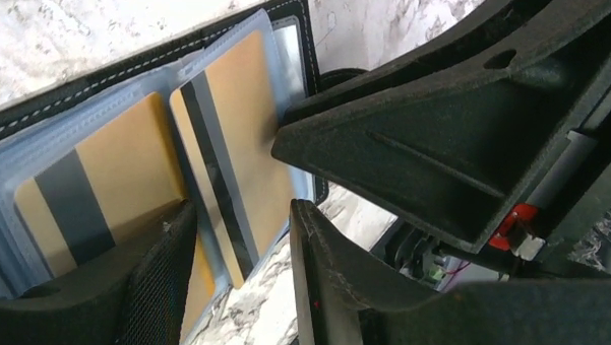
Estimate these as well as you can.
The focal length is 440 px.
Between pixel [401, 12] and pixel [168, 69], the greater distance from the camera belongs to pixel [401, 12].
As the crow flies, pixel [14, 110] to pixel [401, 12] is 0.219m.
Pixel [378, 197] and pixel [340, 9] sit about 0.098m from each other.
